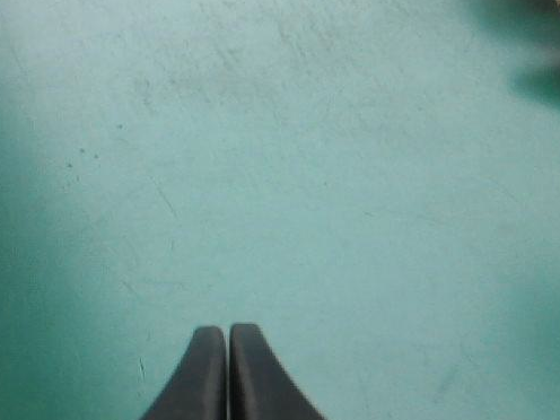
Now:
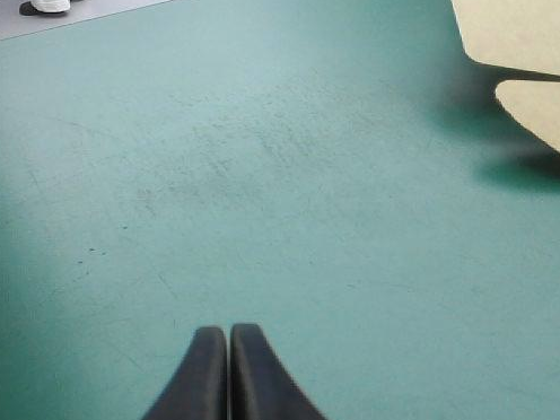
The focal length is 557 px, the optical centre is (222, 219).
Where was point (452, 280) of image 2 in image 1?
[478, 214]
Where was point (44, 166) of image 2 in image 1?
[26, 41]
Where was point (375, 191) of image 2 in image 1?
[404, 100]
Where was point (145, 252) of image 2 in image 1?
[142, 158]
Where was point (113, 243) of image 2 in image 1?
[106, 144]
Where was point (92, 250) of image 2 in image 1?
[82, 151]
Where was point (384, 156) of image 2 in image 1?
[417, 57]
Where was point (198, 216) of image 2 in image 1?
[202, 118]
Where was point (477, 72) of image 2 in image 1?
out of view
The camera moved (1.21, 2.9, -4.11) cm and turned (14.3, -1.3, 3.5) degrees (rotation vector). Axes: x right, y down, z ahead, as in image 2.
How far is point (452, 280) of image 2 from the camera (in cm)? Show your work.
Same point in image 1: (478, 214)
Lens distortion: small
Without the rotation = (478, 214) rotated by (-14.3, 1.3, -3.5) degrees = (504, 339)
Shift in y = 339 - 280 = 59 px
Pixels from centre = 339 - 219 = 120 px
Depth = (focal length · move down - pixels from centre · move ahead) / shift = (557 · 2.9 - 120 · (-4.11)) / 59 = (1615.3 - (-493.2)) / 59 = 2108.5 / 59 = 35.7 cm
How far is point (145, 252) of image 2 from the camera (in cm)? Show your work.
Same point in image 1: (142, 158)
Lens distortion: small
Without the rotation = (142, 158) rotated by (-14.3, 1.3, -3.5) degrees = (155, 302)
Shift in y = 302 - 252 = 50 px
Pixels from centre = 302 - 219 = 83 px
Depth = (focal length · move down - pixels from centre · move ahead) / shift = (557 · 2.9 - 83 · (-4.11)) / 50 = (1615.3 - (-341.13)) / 50 = 1956.43 / 50 = 39.1 cm
